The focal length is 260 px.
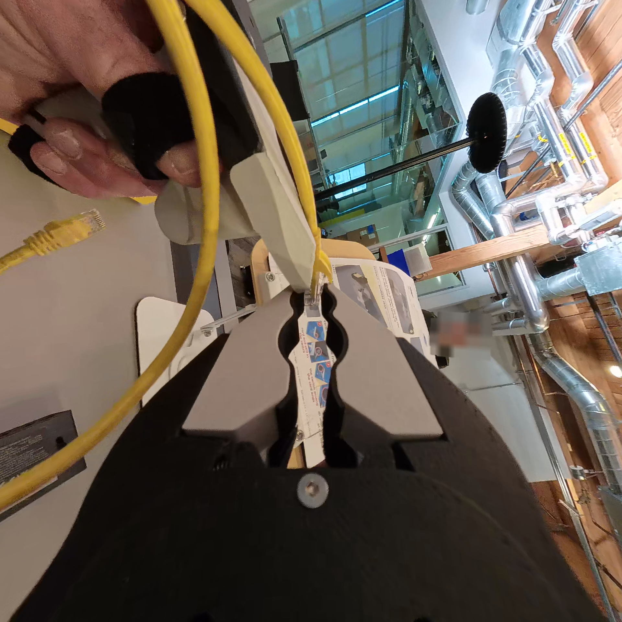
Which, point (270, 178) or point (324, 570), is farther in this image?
point (270, 178)

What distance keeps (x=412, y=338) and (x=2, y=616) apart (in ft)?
1.702

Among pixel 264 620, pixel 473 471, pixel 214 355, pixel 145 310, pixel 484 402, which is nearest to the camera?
pixel 264 620

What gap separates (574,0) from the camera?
195.6 cm

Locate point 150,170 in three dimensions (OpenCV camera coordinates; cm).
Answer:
(-5.7, -5.0, 9.3)

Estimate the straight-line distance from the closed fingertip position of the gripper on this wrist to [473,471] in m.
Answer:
0.113

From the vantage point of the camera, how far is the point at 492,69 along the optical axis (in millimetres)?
2648

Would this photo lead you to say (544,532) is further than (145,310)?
No

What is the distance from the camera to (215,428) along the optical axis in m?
0.064

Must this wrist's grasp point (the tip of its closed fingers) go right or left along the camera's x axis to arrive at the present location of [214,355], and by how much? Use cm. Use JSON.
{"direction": "left", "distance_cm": 3.2}

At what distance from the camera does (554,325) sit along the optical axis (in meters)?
3.316

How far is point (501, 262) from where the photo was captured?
279.1cm

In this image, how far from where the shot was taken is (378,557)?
0.137 ft

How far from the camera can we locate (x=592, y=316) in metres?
3.071

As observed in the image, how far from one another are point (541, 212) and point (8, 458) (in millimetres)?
3070

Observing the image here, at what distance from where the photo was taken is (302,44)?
443.8 centimetres

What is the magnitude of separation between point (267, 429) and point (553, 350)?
389.6 cm

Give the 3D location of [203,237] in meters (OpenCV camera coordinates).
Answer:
(-0.038, -0.026, 0.094)

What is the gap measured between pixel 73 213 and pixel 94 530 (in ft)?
1.202

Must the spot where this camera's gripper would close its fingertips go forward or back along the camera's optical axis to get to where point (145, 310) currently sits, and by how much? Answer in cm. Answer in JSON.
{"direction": "forward", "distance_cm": 19.5}

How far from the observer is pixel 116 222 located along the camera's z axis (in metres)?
0.343

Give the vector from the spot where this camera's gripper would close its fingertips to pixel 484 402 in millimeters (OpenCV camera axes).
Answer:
(2650, 1406, 3828)

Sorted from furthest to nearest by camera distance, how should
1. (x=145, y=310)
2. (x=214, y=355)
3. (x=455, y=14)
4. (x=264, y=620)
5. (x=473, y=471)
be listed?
(x=455, y=14) > (x=145, y=310) > (x=214, y=355) > (x=473, y=471) > (x=264, y=620)

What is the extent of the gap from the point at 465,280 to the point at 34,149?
4273 millimetres

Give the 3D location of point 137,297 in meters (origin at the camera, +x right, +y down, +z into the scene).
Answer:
(-0.230, -0.017, 0.347)

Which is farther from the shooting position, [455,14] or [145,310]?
[455,14]

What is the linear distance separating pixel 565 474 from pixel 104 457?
17.542 ft
